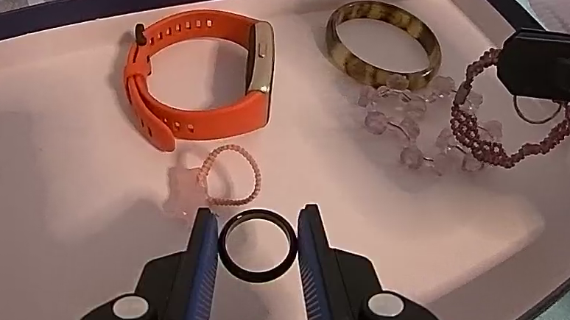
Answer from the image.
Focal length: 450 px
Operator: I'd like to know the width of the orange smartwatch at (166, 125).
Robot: 59 millimetres
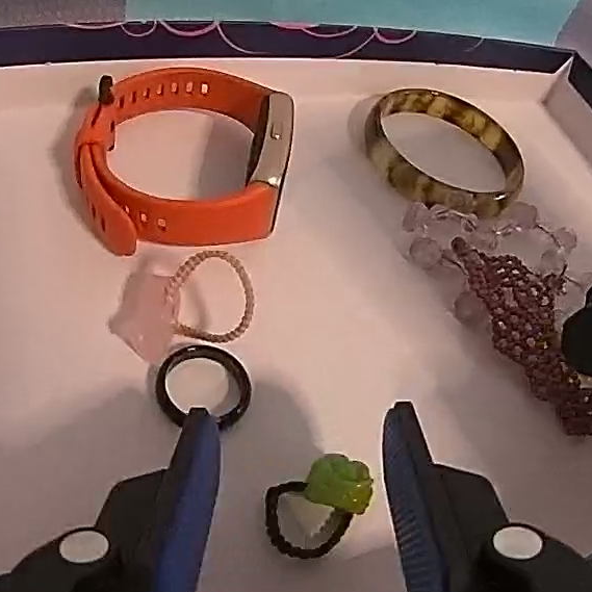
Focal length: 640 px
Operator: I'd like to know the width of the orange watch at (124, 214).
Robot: 59 millimetres
